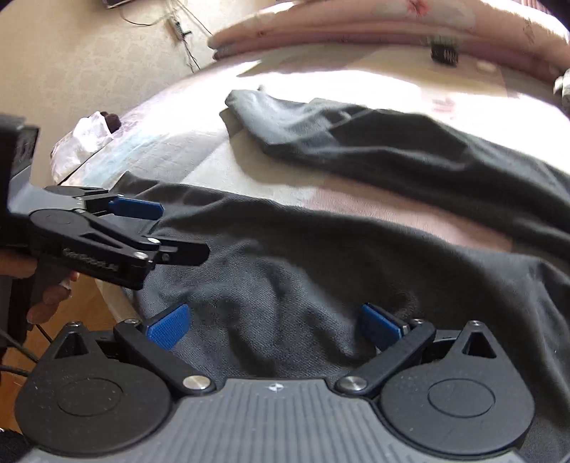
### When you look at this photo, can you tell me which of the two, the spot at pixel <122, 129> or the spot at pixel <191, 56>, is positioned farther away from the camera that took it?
The spot at pixel <191, 56>.

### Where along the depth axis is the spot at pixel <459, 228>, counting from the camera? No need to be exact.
7 inches.

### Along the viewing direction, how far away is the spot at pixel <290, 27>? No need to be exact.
30 inches.

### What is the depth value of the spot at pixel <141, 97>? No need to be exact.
54 inches.

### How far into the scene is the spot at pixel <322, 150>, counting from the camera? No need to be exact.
10 inches.

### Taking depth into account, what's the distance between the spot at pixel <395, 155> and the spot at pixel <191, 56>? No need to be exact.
76 inches.

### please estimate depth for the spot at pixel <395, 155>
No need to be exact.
8 inches.

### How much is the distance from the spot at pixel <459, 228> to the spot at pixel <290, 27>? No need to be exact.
40 inches.

